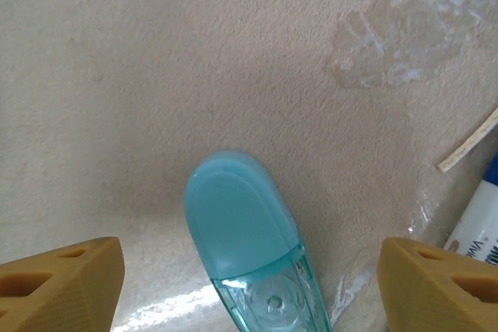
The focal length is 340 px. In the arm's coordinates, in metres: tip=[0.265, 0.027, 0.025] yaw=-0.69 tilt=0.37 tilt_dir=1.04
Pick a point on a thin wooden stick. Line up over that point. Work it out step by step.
Thin wooden stick: pixel (483, 129)
Going straight down, the gripper lands at: (256, 260)
Error right in the picture ≈ 0.067 m
Error up in the picture ≈ 0.036 m
Picture right, in the arm's axes = (cos(yaw), sin(yaw)) = (cos(-0.69), sin(-0.69)) = (0.771, -0.637)
Picture up, in the arm's axes = (-sin(yaw), cos(yaw)) = (0.637, 0.771)
Move = error right * picture right + error up * picture up = 0.067 * (0.771, -0.637) + 0.036 * (0.637, 0.771) = (0.075, -0.015) m
Goal = tip + move = (0.265, 0.027) + (0.075, -0.015) = (0.340, 0.012) m
Length of the move = sqrt(0.075^2 + (-0.015)^2) = 0.076 m
Lined up before moving (within 0.02 m)? 0.076 >= 0.02, so no
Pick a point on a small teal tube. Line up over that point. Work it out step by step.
Small teal tube: pixel (246, 224)
Going straight down, the gripper lands at: (256, 260)
Error right in the picture ≈ -0.003 m
Error up in the picture ≈ 0.011 m
Picture right, in the arm's axes = (cos(yaw), sin(yaw)) = (cos(-0.69), sin(-0.69)) = (0.771, -0.637)
Picture up, in the arm's axes = (-sin(yaw), cos(yaw)) = (0.637, 0.771)
Move = error right * picture right + error up * picture up = -0.003 * (0.771, -0.637) + 0.011 * (0.637, 0.771) = (0.005, 0.010) m
Goal = tip + move = (0.265, 0.027) + (0.005, 0.010) = (0.270, 0.037) m
Length of the move = sqrt(0.005^2 + 0.010^2) = 0.011 m
Lined up before moving (within 0.02 m)? 0.011 < 0.02, so yes
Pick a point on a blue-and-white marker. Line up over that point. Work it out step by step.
Blue-and-white marker: pixel (492, 211)
Going straight down, the gripper lands at: (256, 260)
Error right in the picture ≈ 0.064 m
Error up in the picture ≈ 0.014 m
Picture right, in the arm's axes = (cos(yaw), sin(yaw)) = (cos(-0.69), sin(-0.69)) = (0.771, -0.637)
Picture up, in the arm's axes = (-sin(yaw), cos(yaw)) = (0.637, 0.771)
Move = error right * picture right + error up * picture up = 0.064 * (0.771, -0.637) + 0.014 * (0.637, 0.771) = (0.058, -0.030) m
Goal = tip + move = (0.265, 0.027) + (0.058, -0.030) = (0.323, -0.003) m
Length of the move = sqrt(0.058^2 + (-0.030)^2) = 0.065 m
Lined up before moving (within 0.02 m)? 0.065 >= 0.02, so no
